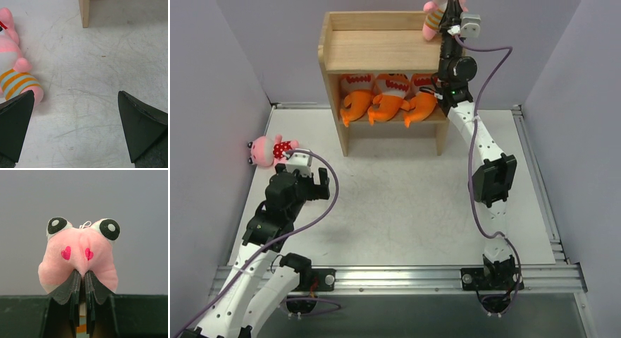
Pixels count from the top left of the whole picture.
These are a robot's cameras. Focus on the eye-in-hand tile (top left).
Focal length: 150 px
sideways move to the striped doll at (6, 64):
14.7 cm to the left
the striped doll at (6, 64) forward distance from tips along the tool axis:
12.6 cm
